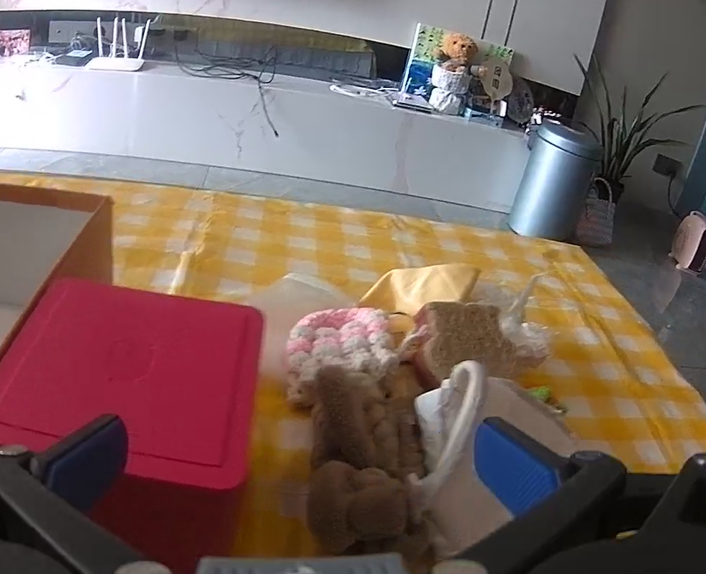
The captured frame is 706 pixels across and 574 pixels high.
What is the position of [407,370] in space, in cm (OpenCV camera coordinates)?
(4.1, 6.1, 39.6)

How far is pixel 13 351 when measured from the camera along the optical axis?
8.15 inches

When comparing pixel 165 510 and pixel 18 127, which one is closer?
pixel 165 510

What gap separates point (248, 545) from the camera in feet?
0.911

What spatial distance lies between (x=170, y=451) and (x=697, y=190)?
2804mm

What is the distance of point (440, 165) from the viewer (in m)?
1.854

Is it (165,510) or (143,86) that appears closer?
(165,510)

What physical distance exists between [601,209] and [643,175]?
63.9 cm

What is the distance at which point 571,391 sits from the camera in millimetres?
466

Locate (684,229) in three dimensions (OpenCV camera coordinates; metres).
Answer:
(1.440, -0.248, 2.009)

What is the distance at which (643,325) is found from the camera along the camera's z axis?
1.986ft

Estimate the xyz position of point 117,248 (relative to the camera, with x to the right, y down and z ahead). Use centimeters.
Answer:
(-23.0, -3.9, 49.5)

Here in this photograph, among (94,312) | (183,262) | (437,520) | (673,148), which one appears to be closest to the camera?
(94,312)

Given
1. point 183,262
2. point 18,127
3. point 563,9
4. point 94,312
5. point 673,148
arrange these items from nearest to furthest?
1. point 94,312
2. point 183,262
3. point 18,127
4. point 563,9
5. point 673,148

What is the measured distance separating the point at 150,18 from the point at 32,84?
48.7 cm

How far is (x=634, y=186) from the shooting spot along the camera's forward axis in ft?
7.442

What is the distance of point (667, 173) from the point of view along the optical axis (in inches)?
88.55

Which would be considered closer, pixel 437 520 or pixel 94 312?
pixel 94 312

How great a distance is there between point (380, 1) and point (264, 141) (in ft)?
2.206

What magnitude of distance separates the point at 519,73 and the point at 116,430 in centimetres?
214.3

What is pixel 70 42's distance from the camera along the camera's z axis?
1.674 metres

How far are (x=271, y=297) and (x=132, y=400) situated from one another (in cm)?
26.7

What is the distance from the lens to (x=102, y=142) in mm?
1657
